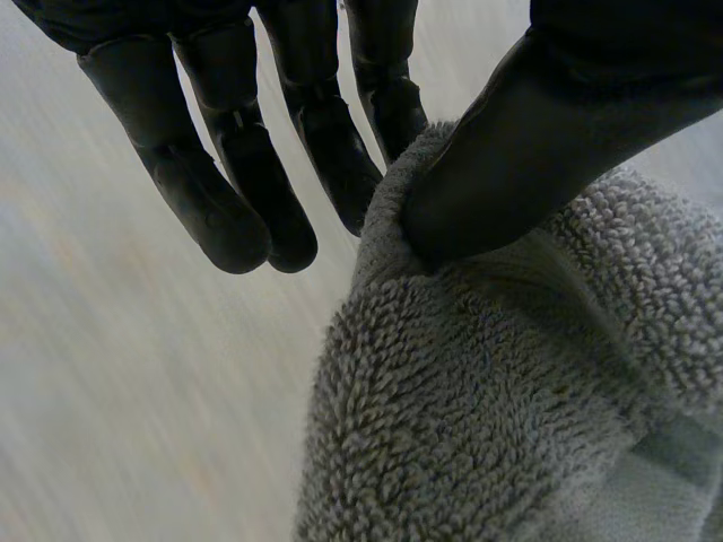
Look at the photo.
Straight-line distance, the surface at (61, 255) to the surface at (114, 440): 20.7 centimetres.
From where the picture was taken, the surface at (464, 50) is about 65.8 centimetres away.
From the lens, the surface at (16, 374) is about 44.8 centimetres away.
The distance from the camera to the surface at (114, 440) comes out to 47.6 centimetres.
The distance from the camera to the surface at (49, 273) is 46.2 centimetres.
